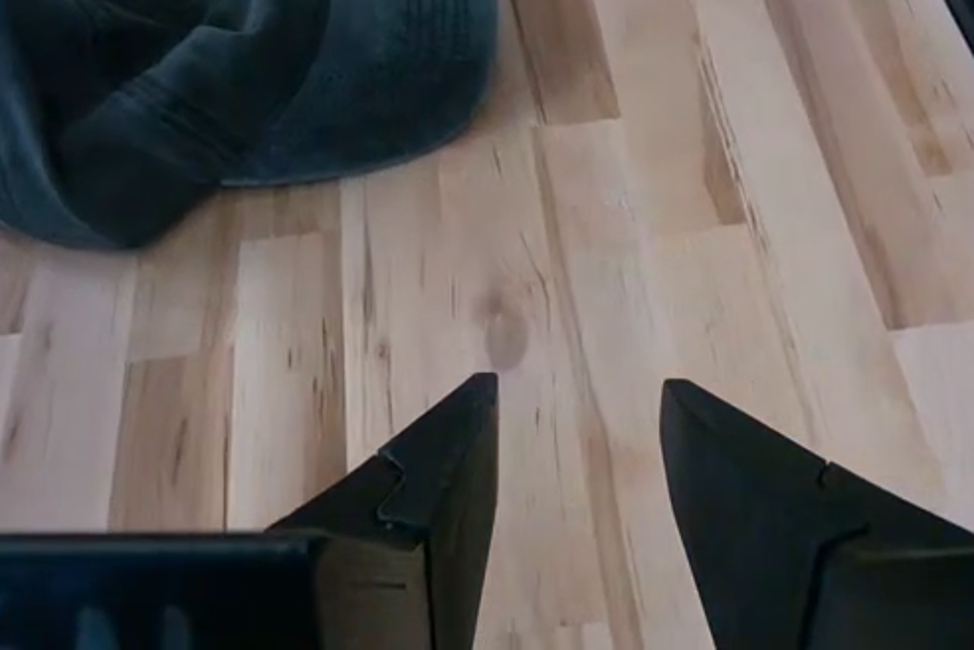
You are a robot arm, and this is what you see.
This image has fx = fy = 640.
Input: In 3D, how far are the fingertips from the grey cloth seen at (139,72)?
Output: 0.252 metres
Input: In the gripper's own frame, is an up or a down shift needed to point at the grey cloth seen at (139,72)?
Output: up
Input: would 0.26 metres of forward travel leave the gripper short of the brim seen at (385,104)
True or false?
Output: false
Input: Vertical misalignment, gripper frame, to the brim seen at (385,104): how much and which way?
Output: 0.039 metres up
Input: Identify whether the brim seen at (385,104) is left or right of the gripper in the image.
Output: left
